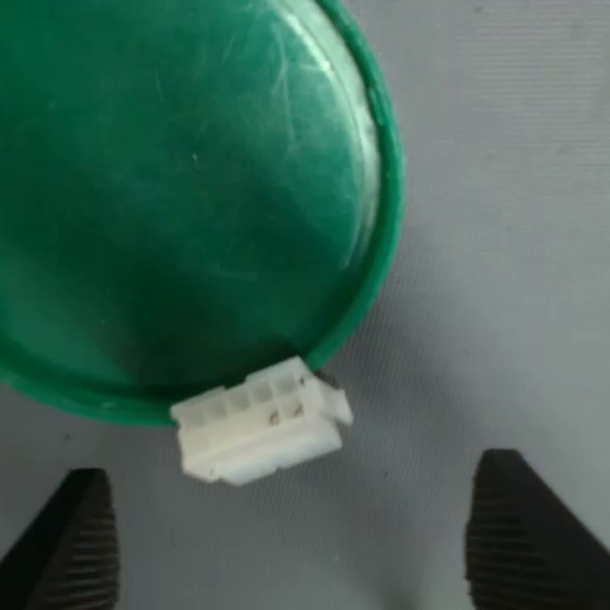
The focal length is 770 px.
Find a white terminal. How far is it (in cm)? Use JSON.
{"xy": [258, 423], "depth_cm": 12.7}
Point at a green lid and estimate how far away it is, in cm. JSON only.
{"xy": [125, 191], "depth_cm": 12.6}
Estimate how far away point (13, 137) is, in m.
0.123
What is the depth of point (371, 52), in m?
0.118
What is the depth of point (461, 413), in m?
0.149
